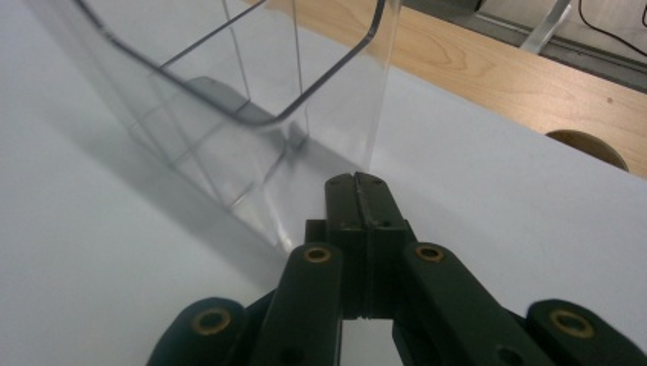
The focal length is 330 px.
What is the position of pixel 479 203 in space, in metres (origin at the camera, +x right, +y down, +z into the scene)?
(0.075, 0.010, 0.157)

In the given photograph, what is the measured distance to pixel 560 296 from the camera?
134 mm

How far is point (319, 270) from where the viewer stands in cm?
6.5

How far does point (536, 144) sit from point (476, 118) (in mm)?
33

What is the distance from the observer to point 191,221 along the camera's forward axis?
0.504ft

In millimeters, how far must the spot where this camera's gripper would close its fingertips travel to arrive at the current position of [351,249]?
36

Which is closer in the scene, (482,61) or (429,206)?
(429,206)

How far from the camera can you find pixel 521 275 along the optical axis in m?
0.139

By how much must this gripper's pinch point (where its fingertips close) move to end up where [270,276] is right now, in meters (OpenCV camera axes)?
(-0.031, 0.033, 0.027)

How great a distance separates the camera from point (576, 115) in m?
0.213

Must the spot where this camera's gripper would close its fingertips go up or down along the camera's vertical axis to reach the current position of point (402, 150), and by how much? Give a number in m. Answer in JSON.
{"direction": "up", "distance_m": 0.024}

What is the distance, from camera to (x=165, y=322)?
130mm

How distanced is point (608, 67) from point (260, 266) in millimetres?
1462

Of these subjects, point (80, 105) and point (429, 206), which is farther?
point (80, 105)

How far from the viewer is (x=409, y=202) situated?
0.518 ft

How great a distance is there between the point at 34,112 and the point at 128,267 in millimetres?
127

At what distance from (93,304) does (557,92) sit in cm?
29.1

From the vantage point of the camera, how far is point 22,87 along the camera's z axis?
0.205 metres

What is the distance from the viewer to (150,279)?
13.9cm

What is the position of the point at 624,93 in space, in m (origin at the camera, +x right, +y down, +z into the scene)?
(0.204, -0.060, 0.223)

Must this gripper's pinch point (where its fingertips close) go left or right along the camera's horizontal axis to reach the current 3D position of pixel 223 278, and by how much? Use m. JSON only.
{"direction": "left", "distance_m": 0.051}

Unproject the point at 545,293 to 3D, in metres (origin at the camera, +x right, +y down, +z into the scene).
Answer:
(0.091, 0.045, 0.135)

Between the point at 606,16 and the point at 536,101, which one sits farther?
the point at 606,16

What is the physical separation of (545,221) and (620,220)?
35 mm

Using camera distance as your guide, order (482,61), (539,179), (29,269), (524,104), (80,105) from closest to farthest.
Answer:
1. (29,269)
2. (539,179)
3. (80,105)
4. (524,104)
5. (482,61)

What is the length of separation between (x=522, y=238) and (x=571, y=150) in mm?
66

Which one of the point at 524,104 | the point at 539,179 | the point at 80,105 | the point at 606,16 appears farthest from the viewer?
the point at 606,16
